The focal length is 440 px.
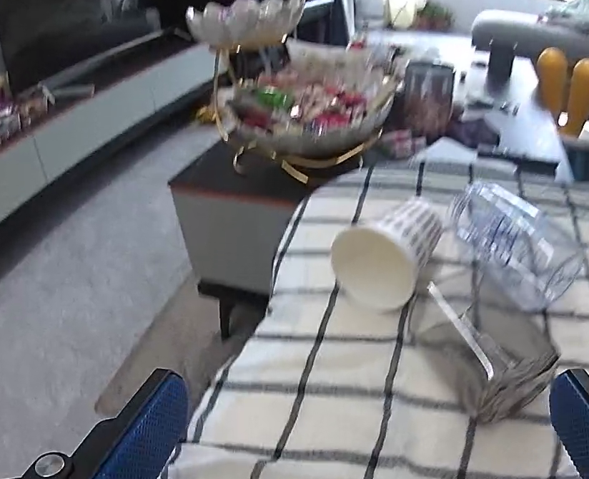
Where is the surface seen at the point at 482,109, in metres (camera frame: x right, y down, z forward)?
(0.447, -0.321, 0.963)

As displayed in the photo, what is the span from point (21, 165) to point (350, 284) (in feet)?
4.351

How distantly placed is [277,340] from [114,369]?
77.0 centimetres

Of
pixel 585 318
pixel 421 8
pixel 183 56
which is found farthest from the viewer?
pixel 421 8

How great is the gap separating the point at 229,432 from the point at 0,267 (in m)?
1.441

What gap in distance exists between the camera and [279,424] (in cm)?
27.2

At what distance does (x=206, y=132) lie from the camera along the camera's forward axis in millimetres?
2044

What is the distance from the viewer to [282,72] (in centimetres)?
83.2

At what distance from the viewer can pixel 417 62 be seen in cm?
79.5

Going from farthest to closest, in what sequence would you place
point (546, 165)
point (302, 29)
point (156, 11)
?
point (302, 29) → point (156, 11) → point (546, 165)

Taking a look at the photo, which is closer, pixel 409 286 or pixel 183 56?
pixel 409 286

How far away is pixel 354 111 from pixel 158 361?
0.689 m

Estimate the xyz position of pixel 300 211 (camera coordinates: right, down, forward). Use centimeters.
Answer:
(0.6, -3.0, 47.3)

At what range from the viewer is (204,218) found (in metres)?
0.757

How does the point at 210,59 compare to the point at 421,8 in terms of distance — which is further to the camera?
the point at 421,8

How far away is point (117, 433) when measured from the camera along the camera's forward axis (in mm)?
79

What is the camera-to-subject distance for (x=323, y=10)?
111.78 inches

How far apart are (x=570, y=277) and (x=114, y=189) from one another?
1.662 metres

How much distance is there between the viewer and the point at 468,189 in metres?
0.374

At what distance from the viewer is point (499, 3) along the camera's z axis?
3.758 meters

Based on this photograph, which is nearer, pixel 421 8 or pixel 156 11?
pixel 156 11

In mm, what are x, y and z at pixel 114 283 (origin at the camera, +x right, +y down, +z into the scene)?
(-524, 123, 1194)

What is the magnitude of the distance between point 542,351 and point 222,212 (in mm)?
579
